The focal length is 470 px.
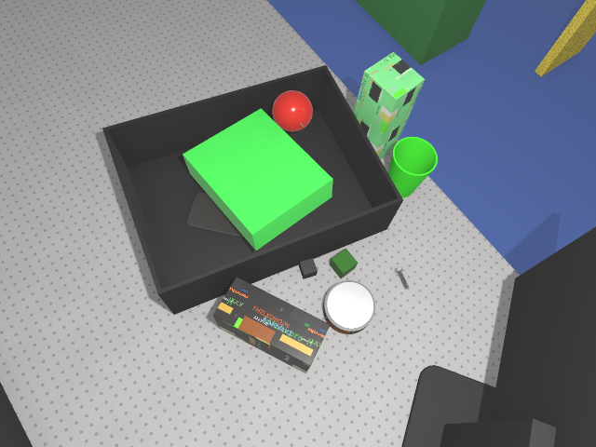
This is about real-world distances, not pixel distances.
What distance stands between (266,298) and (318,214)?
0.730ft

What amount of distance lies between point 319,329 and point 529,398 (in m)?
0.287

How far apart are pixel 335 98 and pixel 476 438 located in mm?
592

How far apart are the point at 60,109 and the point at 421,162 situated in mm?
694

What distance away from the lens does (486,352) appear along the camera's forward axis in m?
0.773

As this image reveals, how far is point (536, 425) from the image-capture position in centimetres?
46.6

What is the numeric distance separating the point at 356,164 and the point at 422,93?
1191 mm

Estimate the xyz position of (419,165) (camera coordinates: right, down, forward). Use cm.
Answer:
(22.8, -10.9, 86.0)

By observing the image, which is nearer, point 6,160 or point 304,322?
point 304,322

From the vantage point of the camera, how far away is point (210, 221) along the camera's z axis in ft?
2.734

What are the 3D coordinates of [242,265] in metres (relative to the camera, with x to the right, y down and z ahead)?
(-0.082, 0.063, 0.704)

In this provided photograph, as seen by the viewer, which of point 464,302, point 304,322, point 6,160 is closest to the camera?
point 304,322

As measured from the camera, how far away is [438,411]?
72.1cm

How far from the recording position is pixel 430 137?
181.6cm

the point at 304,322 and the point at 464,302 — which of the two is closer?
the point at 304,322

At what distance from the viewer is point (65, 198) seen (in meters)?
0.849

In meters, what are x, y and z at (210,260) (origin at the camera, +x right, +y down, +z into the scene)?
(-0.149, 0.063, 0.812)

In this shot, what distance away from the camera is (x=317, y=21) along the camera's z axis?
80.05 inches

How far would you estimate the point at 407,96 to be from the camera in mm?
751

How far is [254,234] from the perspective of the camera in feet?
2.401

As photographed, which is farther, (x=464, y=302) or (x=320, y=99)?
(x=320, y=99)

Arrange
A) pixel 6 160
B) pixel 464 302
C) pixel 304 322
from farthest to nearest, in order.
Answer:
pixel 6 160 > pixel 464 302 > pixel 304 322

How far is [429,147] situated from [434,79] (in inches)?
49.89
